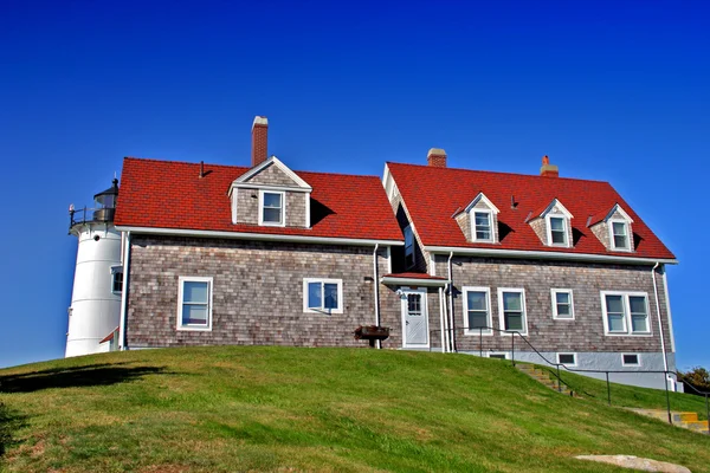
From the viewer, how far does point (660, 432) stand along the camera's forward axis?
19.5m

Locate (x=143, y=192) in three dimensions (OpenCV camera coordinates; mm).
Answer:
(-7684, -1614, 27172)

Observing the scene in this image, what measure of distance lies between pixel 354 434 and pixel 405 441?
3.11ft

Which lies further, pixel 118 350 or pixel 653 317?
pixel 653 317

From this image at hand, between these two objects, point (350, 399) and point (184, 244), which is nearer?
point (350, 399)

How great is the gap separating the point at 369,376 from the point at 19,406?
9.46 metres

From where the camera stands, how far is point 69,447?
35.5ft

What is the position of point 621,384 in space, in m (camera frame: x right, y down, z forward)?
(9.87, 5.49, 27.62)

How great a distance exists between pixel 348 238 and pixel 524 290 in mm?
7314

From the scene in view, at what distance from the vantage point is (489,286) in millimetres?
28531

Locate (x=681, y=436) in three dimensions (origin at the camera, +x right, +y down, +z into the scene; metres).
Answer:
(8.40, 5.17, 19.25)

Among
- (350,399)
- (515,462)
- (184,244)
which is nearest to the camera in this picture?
(515,462)

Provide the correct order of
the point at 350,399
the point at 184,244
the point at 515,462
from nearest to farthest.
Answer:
the point at 515,462 → the point at 350,399 → the point at 184,244

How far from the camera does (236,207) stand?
26828mm

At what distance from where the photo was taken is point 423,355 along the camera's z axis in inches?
950

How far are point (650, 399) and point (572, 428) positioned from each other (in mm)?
8723

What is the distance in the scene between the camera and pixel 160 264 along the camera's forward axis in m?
25.4

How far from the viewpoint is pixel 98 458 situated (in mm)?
10453

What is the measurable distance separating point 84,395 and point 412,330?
1434cm

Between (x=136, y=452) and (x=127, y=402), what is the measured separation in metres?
4.01

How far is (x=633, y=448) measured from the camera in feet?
54.9

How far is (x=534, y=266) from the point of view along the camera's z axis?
29344 millimetres

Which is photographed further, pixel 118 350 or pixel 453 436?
pixel 118 350
